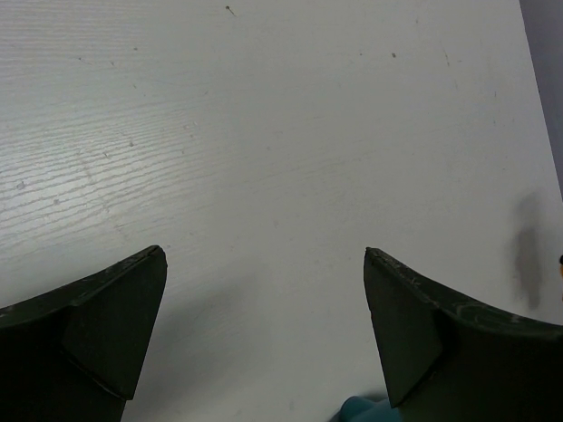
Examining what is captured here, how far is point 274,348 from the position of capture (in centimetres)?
28.5

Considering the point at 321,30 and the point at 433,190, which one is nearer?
the point at 321,30

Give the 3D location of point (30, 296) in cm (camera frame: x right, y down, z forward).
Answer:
(-14.3, 4.9, 19.7)

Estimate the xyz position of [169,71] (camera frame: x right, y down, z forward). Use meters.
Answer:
(-0.080, -0.099, 0.253)

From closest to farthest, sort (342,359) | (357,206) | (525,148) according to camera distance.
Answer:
(342,359), (357,206), (525,148)

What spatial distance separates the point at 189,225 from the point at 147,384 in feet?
0.36

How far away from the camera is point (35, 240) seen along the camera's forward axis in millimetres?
200

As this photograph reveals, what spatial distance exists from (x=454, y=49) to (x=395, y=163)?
0.708 ft

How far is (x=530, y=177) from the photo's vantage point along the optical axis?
582mm

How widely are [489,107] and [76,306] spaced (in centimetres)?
58.7

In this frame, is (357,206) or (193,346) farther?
(357,206)

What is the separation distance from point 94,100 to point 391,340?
0.22m

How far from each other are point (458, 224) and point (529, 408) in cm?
43.5

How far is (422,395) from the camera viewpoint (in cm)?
8.9

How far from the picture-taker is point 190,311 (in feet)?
0.81

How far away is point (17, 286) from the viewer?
19.4 cm

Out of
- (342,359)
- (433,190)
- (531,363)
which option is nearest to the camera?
(531,363)

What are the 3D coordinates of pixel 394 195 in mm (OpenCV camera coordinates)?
(122, -17, 384)

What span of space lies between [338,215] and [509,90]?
1.402 feet

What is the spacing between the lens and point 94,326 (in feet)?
0.30

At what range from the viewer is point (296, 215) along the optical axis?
0.31 meters

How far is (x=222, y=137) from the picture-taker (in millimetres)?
273

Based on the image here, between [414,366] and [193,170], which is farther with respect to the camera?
[193,170]
